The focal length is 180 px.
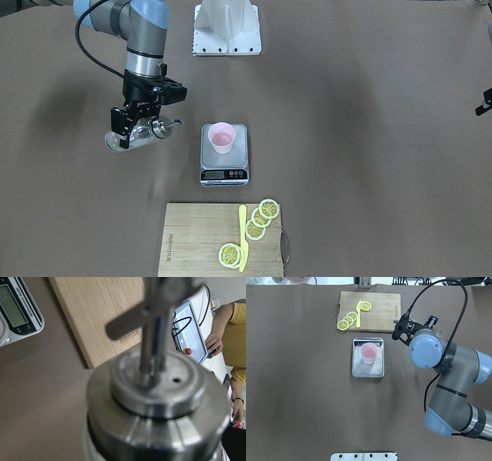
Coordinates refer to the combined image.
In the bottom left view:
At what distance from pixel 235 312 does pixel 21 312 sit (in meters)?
1.223

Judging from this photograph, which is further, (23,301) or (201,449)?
(23,301)

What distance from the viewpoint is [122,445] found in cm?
9.5

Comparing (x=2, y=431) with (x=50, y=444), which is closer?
(x=2, y=431)

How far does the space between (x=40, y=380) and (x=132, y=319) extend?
0.762 ft

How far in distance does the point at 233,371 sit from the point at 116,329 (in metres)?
1.460

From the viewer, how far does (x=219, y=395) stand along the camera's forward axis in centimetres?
11.0

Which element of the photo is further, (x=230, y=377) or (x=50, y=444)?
(x=230, y=377)

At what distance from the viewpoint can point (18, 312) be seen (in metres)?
0.243

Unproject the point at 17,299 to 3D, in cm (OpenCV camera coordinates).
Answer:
(-14.6, -9.5, 24.3)

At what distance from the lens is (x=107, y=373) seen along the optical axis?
0.398 feet

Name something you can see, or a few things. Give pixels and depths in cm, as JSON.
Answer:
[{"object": "bottle cap", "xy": [153, 403], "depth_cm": 9.6}]

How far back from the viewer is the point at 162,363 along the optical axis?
0.348 feet

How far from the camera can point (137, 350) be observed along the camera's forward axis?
0.411 ft

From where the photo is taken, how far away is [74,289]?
31.2 cm

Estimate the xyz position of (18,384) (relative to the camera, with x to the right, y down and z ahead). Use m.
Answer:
(-0.152, 0.024, 0.256)

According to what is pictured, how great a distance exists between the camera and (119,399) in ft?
0.343
